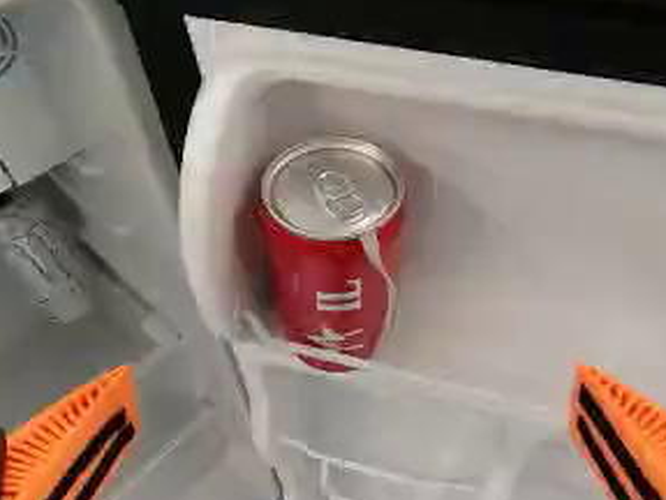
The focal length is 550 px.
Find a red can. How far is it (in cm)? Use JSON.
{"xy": [334, 262], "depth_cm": 20.2}
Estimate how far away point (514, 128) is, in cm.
20.1
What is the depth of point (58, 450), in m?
0.14
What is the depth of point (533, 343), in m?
0.26
